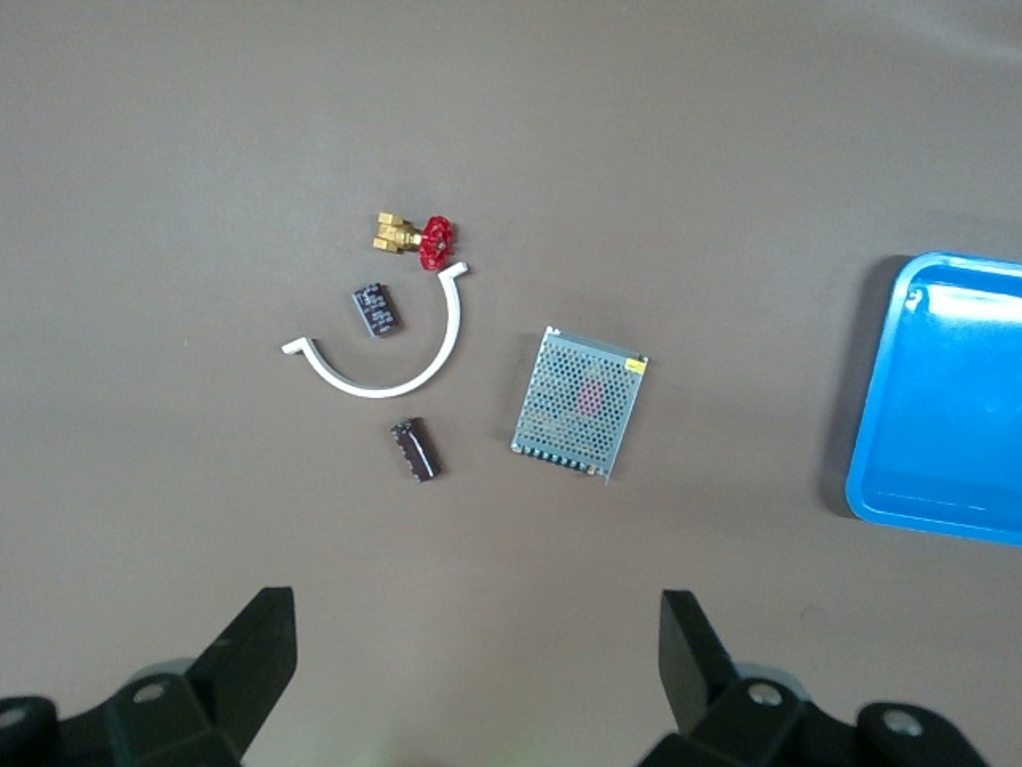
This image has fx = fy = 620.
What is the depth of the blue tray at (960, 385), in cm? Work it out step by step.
Actual span ≈ 26.2 cm
Opposite edges: (931, 531), (973, 258)
Span in pixels = √((973 − 931)² + (531 − 258)²) = 276 px
Distance = focal length × actual span ÷ span in pixels = 620 × 26.2 ÷ 276 = 58.9 cm
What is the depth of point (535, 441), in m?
0.603
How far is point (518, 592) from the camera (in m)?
0.659
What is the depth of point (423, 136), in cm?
59.8
